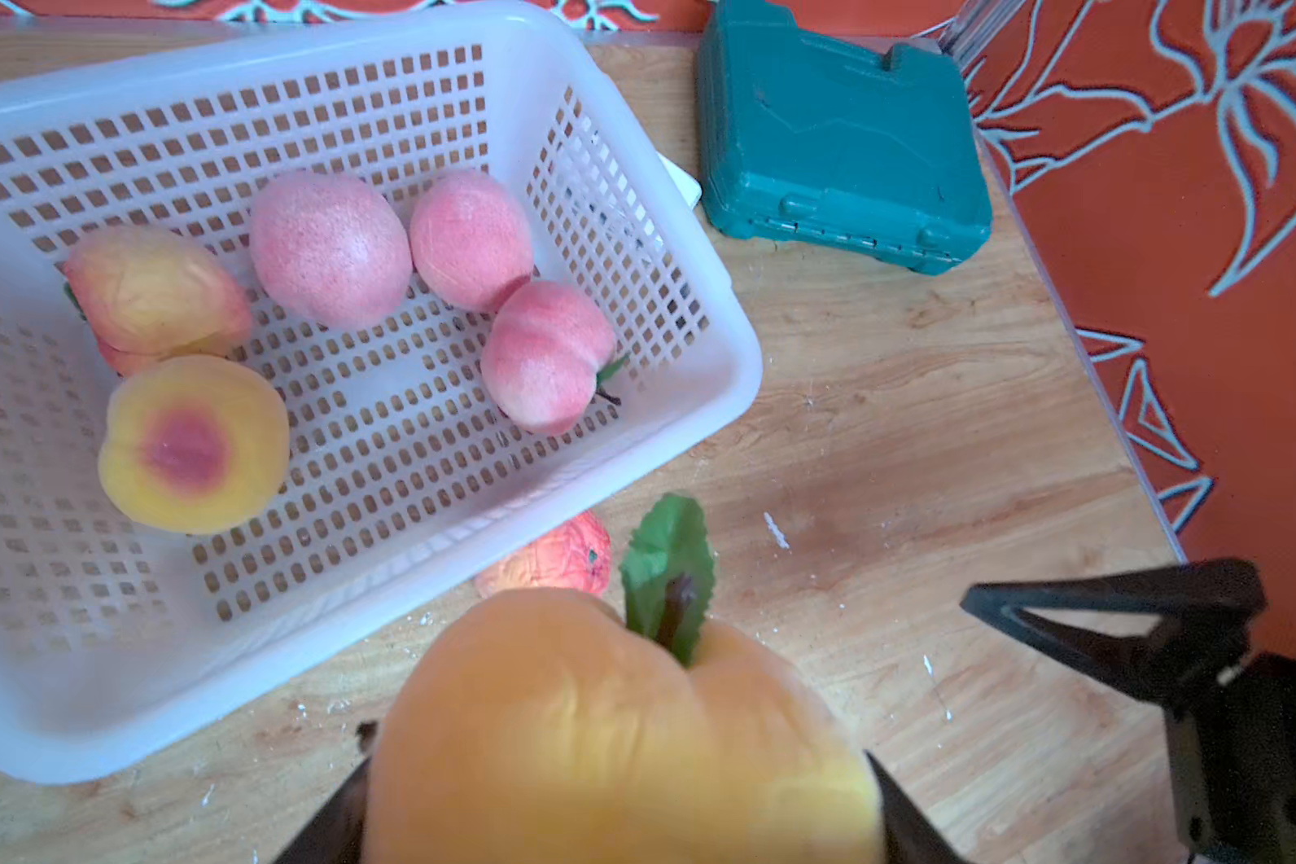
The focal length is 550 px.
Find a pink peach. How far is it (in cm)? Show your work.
Pixel: (472, 252)
Edges: (428, 285), (515, 198)
Apparent size = √((515 − 428)² + (285 − 198)²) = 123 px
Physical size ≈ 6.9 cm
Depth = focal length × physical size ÷ apparent size = 550 × 6.9 ÷ 123 = 30.9 cm
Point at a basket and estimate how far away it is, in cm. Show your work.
Pixel: (98, 633)
Edges: (103, 65), (400, 614)
Apparent size = √((400 − 103)² + (614 − 65)²) = 624 px
Physical size ≈ 26.8 cm
Depth = focal length × physical size ÷ apparent size = 550 × 26.8 ÷ 624 = 23.6 cm
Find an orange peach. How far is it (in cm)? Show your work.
Pixel: (195, 449)
Edges: (180, 531), (212, 357)
Apparent size = √((212 − 180)² + (531 − 357)²) = 177 px
Physical size ≈ 7.8 cm
Depth = focal length × physical size ÷ apparent size = 550 × 7.8 ÷ 177 = 24.2 cm
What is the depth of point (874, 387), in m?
0.443
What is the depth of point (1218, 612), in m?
0.190
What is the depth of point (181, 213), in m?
0.297
